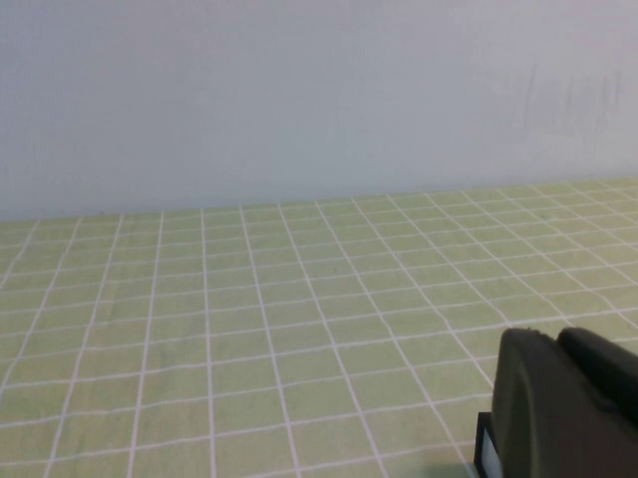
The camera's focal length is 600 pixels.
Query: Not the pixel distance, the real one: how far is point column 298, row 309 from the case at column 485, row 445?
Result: Around 21 cm.
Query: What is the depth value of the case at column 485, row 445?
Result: Around 33 cm.
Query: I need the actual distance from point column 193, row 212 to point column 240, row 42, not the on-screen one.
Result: Around 21 cm.
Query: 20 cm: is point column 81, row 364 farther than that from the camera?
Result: Yes.
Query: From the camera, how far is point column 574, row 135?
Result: Around 78 cm.
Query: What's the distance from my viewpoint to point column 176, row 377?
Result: Around 42 cm.
